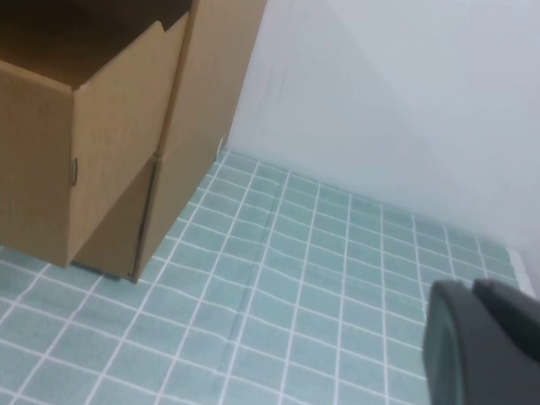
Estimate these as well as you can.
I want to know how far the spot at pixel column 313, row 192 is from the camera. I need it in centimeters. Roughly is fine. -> Approx. 78 cm
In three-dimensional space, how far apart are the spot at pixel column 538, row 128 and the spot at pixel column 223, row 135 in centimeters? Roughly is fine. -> Approx. 41 cm
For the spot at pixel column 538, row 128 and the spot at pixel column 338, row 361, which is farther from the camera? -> The spot at pixel column 538, row 128
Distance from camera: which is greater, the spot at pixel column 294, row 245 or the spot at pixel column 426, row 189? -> The spot at pixel column 426, row 189
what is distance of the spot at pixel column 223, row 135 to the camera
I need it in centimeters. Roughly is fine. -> Approx. 76 cm
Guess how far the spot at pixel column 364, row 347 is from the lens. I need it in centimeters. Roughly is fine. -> Approx. 54 cm
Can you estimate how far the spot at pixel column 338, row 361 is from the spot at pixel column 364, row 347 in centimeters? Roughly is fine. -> Approx. 4 cm
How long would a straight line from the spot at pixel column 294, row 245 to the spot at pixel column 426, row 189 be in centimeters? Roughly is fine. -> Approx. 25 cm
